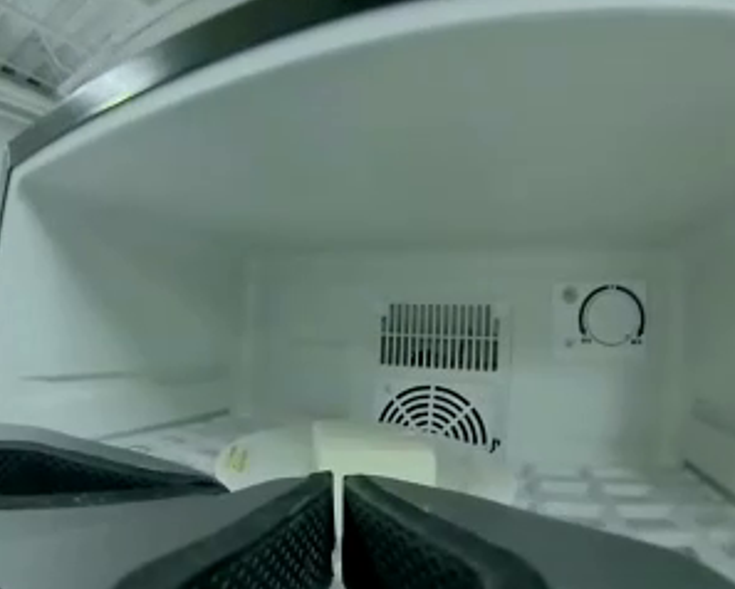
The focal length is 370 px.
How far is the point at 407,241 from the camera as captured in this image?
0.26 meters

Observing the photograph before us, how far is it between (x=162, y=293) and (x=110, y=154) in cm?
13.9

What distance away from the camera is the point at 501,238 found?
0.24m

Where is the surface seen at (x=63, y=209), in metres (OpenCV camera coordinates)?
(-0.181, -0.051, 0.177)

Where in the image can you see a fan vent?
(439, 409)

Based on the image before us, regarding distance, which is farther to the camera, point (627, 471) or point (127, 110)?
point (627, 471)

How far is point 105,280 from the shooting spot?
209mm

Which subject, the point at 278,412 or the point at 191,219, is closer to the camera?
the point at 191,219

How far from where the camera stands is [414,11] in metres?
0.08

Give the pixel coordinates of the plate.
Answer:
(261, 451)

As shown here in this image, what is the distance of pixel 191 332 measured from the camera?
28.2cm

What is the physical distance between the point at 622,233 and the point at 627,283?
45 mm

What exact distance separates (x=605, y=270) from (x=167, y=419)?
1.121 feet

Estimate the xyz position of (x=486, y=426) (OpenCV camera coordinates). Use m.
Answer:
(0.087, 0.095, 0.259)

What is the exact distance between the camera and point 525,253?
0.849 ft

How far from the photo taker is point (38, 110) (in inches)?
128.08

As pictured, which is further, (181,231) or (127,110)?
(181,231)

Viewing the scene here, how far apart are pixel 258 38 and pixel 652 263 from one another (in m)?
0.27

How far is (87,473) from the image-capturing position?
0.335ft

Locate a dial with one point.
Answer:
[612,315]
